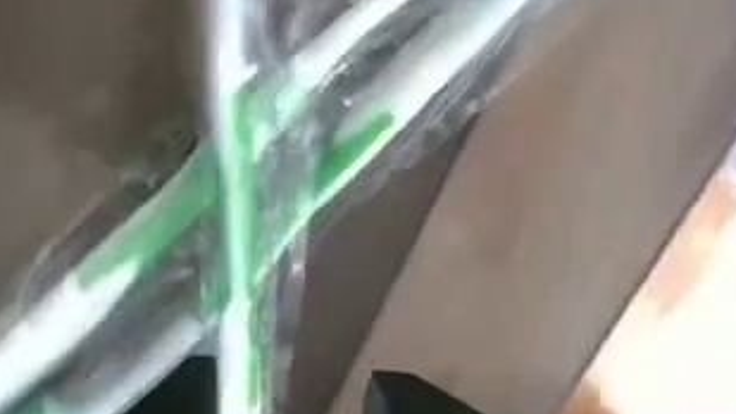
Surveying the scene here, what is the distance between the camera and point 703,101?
0.231 metres

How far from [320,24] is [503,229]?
0.278 feet

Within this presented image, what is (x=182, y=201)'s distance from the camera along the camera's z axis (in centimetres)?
16.0

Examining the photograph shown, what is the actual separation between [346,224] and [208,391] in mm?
104

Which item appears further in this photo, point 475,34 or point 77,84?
point 475,34

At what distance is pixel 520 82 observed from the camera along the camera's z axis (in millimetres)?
196

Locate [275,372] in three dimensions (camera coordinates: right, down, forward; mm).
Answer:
(-25, 44, 202)

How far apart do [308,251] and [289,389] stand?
43mm

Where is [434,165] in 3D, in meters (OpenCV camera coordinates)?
(0.015, -0.010, 0.196)

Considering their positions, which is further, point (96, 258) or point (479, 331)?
point (479, 331)

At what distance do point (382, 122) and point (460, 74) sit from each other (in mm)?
21

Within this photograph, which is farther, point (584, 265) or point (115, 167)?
point (584, 265)

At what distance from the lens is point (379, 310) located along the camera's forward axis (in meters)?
0.210

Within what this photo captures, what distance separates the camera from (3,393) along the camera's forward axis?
15.5cm

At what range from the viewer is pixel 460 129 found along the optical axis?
0.637 ft

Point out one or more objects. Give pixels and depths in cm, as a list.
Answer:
- green toothbrush (232,184): 16.2 cm

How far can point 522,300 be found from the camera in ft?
0.775

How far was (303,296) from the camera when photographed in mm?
194
